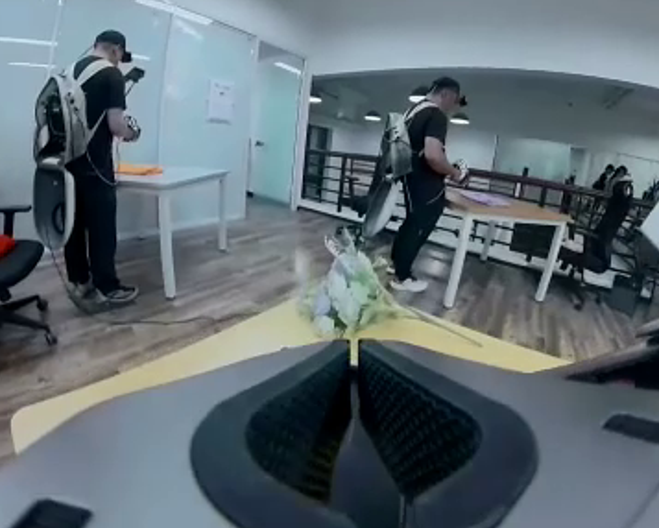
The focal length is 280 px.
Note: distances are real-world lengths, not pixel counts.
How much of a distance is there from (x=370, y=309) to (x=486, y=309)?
5.813ft

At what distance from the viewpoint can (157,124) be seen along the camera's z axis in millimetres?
2235

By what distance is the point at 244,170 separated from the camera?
325.3 centimetres

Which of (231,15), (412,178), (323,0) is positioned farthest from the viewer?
(323,0)

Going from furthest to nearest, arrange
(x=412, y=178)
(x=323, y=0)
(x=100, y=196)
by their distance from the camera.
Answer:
1. (x=323, y=0)
2. (x=412, y=178)
3. (x=100, y=196)

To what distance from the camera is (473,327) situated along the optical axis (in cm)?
160.4

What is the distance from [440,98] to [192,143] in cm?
242.7

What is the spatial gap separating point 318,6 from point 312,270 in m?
3.84

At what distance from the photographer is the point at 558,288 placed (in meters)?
2.10

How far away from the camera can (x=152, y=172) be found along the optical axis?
63.81 inches

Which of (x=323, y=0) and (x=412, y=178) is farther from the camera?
(x=323, y=0)

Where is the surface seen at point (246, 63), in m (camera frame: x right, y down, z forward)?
(-1.019, -2.273, 2.667)

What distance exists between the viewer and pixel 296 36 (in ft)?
9.79

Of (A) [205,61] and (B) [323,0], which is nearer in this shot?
(A) [205,61]

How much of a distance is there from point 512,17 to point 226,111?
3275 millimetres

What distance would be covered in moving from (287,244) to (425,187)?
1.55 m

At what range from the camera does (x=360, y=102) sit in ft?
14.07

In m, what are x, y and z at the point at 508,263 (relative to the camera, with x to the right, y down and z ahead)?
(1.859, 0.047, 2.607)

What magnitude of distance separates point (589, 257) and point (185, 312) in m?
2.90

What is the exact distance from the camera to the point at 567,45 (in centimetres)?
157.7

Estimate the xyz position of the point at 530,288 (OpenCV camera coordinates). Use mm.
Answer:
(1724, 278, 2104)

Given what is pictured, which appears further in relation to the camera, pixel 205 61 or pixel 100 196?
pixel 205 61

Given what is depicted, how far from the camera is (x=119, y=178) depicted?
1396 millimetres
